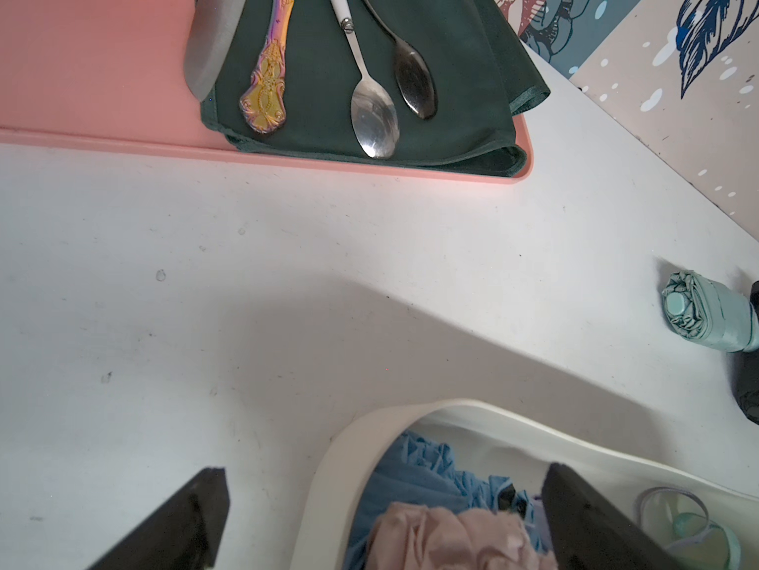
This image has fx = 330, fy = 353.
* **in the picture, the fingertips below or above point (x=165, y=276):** below
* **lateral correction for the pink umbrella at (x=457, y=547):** right: 2 centimetres
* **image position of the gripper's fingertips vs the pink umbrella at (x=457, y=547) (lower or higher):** higher
